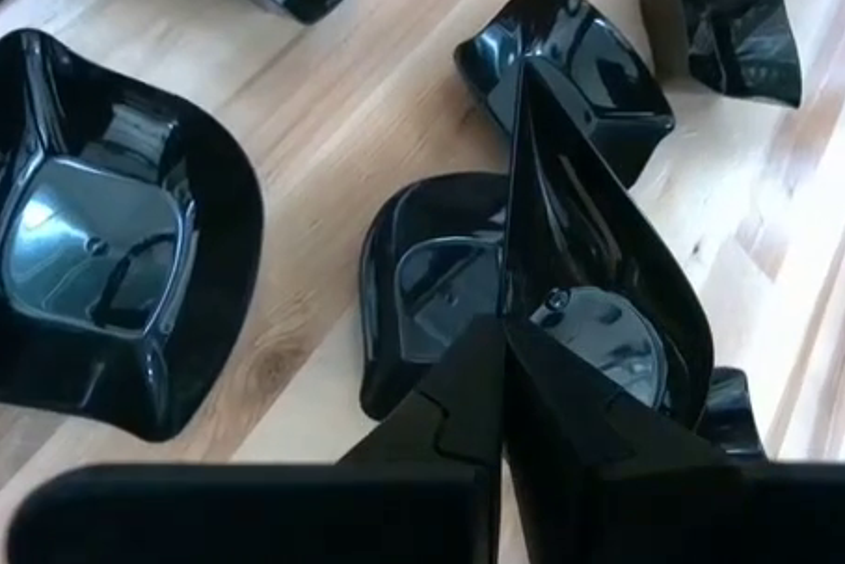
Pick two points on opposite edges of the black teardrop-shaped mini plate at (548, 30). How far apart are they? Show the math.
Real size ≈ 9.2 cm
Edges: (498, 14), (641, 168)
Apparent size = √((641 - 498)² + (168 - 14)²) = 210 px
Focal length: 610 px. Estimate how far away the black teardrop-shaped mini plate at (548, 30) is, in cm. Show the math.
Depth = focal length · real size / apparent size = 610 · 9.2 / 210 = 26.7 cm
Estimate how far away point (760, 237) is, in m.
0.33
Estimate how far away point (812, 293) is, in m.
0.35
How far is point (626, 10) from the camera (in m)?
0.31
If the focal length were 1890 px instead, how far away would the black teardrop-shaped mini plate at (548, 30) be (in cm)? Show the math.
Depth = focal length · real size / apparent size = 1890 · 9.2 / 210 = 82.8 cm
